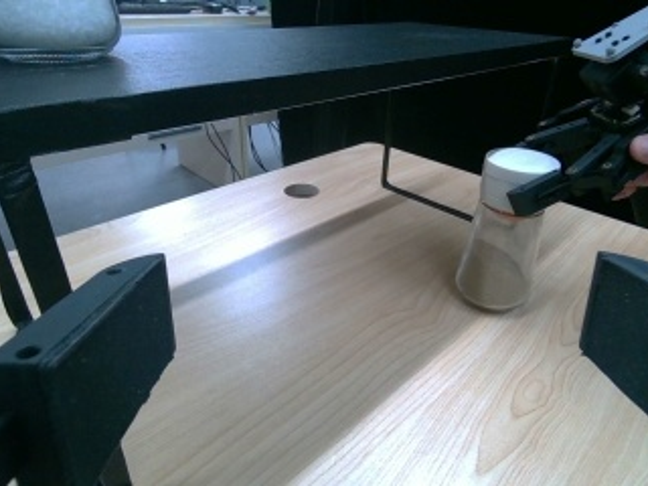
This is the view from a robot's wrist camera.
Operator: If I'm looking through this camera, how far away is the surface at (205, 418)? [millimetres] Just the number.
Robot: 357
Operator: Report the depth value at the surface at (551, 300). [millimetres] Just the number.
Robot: 509
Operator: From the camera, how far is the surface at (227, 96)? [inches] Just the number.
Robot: 8.2
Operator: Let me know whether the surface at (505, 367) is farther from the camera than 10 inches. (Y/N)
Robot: Y
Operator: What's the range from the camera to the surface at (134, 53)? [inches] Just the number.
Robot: 11.0
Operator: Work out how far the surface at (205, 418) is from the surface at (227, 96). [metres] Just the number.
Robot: 0.263
